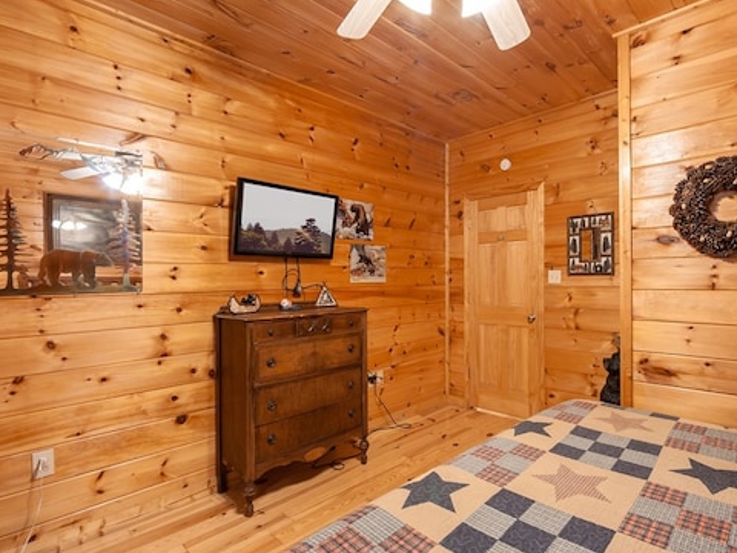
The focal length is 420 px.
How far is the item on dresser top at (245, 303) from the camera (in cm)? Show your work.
Endpoints: (225, 307), (261, 303)
True size ≈ 21.4 cm
Apparent size = √((261 − 225)² + (307 − 303)²) = 36 px
Depth = focal length × true size / apparent size = 420 × 21.4 / 36 = 249.7 cm
